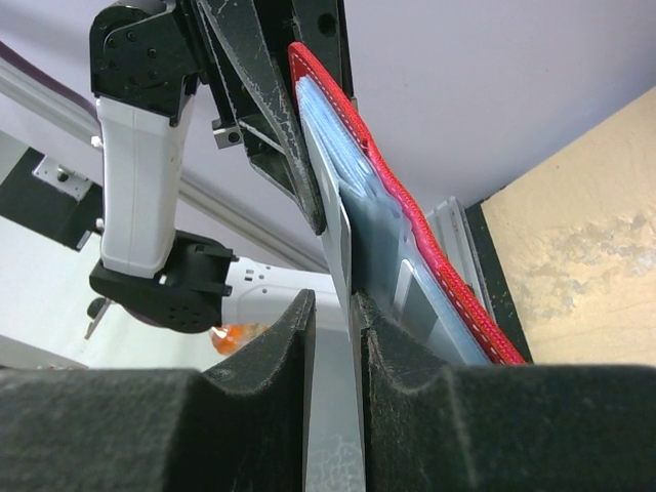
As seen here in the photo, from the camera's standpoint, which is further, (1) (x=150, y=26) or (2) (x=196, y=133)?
(2) (x=196, y=133)

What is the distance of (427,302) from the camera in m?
0.10

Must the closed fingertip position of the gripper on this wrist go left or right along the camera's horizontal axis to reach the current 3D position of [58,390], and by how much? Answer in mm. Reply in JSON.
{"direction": "left", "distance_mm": 22}

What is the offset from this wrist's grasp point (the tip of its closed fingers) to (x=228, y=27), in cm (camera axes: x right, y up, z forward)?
(-4.1, 10.4, 0.8)

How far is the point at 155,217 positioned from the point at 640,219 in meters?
0.51

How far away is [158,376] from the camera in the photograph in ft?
0.11

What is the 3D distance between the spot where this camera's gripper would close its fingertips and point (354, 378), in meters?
0.58

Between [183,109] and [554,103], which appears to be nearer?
[183,109]

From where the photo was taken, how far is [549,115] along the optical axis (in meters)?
0.59

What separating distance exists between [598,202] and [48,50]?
76.7cm

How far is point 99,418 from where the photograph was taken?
32 mm

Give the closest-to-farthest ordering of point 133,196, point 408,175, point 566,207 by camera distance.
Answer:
point 133,196 → point 566,207 → point 408,175

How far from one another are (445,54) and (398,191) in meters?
0.52

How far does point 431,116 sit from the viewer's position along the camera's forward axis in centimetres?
61.1

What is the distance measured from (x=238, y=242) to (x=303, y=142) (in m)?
0.64

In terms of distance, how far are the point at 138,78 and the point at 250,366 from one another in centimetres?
25.2

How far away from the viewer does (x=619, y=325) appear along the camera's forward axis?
0.41 m

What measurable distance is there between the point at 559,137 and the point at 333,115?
60.7cm

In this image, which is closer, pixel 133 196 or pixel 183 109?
pixel 183 109

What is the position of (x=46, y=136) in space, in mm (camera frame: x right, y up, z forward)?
(-616, 245, 850)

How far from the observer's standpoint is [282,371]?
0.07 m

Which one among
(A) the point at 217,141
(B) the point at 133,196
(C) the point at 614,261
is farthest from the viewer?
(C) the point at 614,261

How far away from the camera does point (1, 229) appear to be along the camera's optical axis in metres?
2.38

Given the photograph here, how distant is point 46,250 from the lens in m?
2.49

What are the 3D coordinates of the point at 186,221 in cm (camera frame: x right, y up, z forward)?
(-27.6, 5.5, 74.4)

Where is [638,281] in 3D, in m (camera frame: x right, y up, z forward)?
(0.320, -0.032, 0.419)

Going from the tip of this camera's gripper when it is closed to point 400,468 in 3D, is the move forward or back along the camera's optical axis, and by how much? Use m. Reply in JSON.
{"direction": "back", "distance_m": 0.088}
